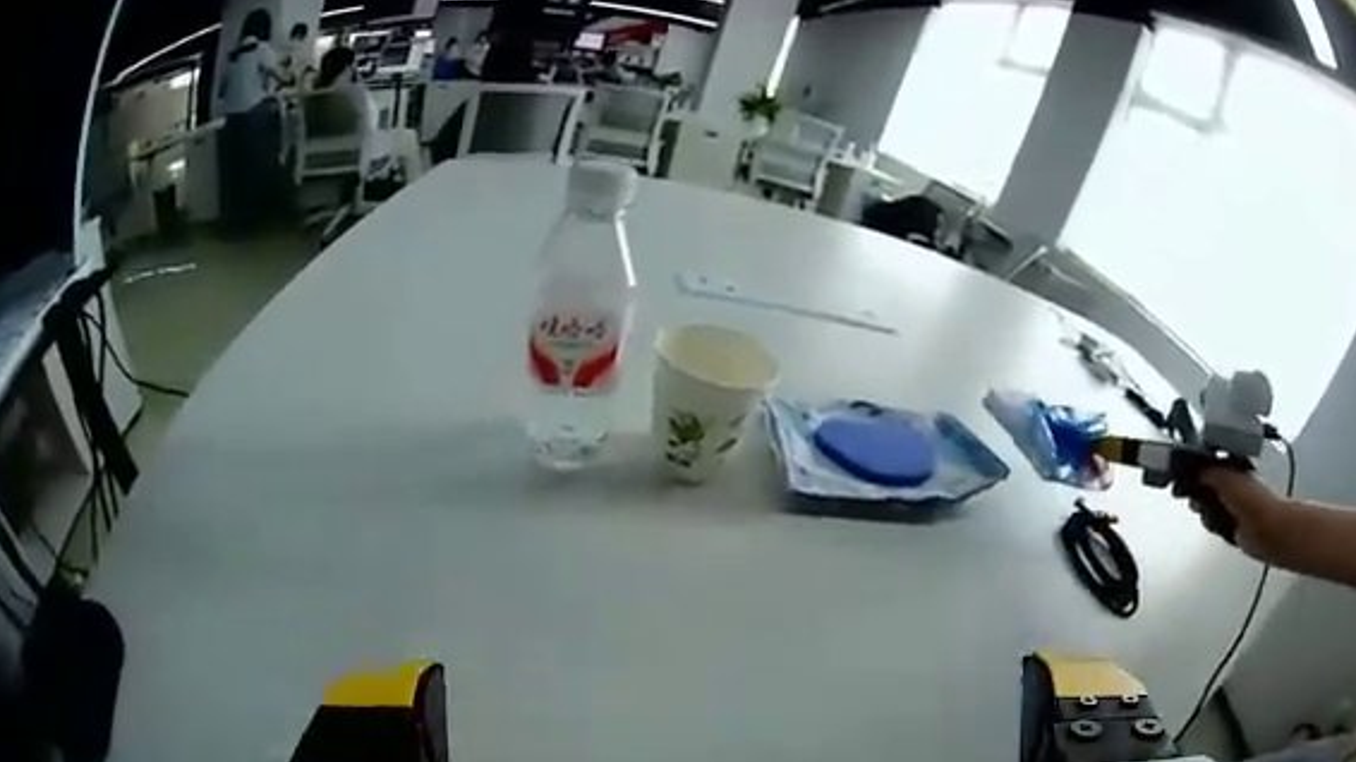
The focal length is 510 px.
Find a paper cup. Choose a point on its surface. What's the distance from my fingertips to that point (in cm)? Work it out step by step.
Where the fingertips would meet: pixel (708, 647), depth ≈ 12.4 cm
Paper cup: pixel (724, 389), depth ≈ 26.7 cm
Forward = object depth − fingertip depth = 26.7 − 12.4 = 14.3 cm
Right of the fingertips ≈ 0.6 cm
Down from the fingertips ≈ -8.3 cm
Total distance = √(forward² + right² + down²) = √(14.3² + 0.6² + (-8.3)²) = 16.5 cm
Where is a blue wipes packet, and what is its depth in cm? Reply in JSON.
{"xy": [1055, 434], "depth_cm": 35.6}
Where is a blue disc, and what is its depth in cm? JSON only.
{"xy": [878, 449], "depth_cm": 38.2}
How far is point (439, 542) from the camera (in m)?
0.236
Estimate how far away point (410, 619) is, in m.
0.199
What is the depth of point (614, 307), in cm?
23.8
